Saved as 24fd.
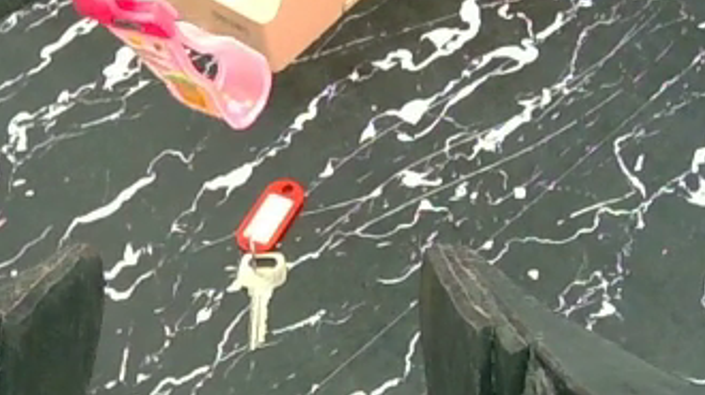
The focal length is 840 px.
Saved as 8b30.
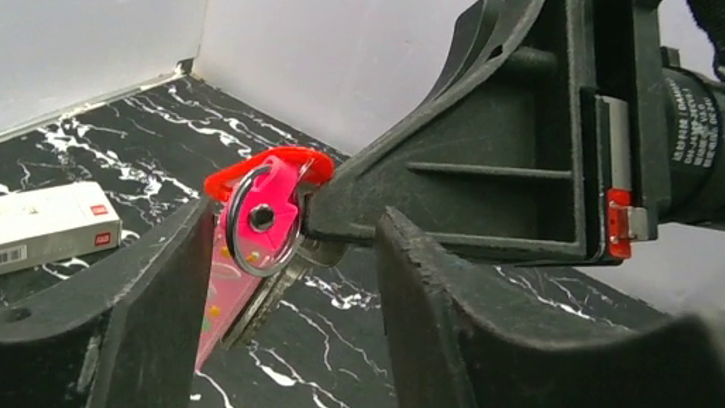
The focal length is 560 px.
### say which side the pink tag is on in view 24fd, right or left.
left

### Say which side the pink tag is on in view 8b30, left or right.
left

